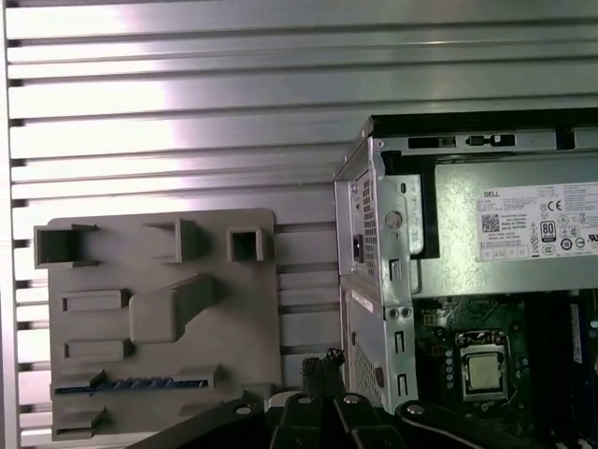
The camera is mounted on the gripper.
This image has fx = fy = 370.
Q: Where in the image can you see a plate?
A: (244, 319)
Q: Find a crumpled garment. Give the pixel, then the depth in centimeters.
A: Crumpled garment not found.
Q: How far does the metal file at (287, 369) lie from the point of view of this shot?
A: Can't see any metal file.
Q: How much is the distance from point (166, 86) to point (29, 330)?
A: About 27.4 cm.
